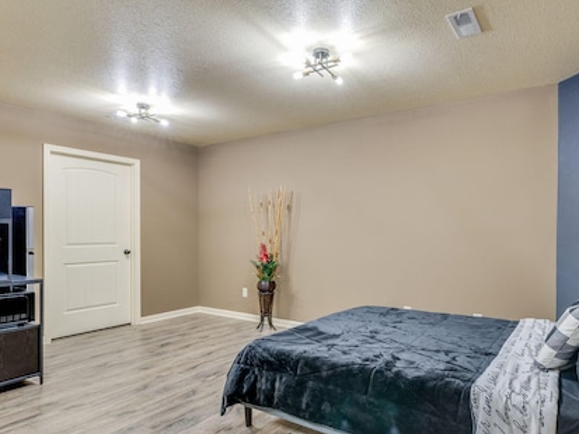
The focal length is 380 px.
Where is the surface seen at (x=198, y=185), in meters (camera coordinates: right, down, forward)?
(-1.36, -0.46, 6.22)

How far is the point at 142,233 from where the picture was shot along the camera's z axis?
551cm

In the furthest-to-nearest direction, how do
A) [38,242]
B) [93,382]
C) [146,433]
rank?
1. [38,242]
2. [93,382]
3. [146,433]

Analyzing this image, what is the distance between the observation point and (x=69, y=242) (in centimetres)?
489

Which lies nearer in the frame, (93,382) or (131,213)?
(93,382)

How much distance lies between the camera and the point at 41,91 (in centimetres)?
407

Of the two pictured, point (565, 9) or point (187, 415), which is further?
point (187, 415)

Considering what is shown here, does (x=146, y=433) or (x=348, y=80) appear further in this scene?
(x=348, y=80)

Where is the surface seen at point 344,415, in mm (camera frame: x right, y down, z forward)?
(293, 1047, 1924)

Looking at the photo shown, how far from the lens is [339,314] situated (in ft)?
10.2

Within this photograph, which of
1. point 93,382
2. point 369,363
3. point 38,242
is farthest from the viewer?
point 38,242

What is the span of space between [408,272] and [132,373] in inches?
110

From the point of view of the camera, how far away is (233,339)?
446cm

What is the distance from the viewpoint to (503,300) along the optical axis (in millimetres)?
3326

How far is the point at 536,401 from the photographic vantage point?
1.39 metres

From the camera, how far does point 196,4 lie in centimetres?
239

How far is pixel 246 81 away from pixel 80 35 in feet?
3.94

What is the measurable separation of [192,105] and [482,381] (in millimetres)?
3750

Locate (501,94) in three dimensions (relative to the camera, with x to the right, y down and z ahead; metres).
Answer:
(2.01, -1.15, 3.45)

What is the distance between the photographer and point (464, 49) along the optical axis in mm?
2678

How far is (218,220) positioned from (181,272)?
3.10ft

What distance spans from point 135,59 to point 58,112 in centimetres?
216

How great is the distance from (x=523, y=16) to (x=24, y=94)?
440cm
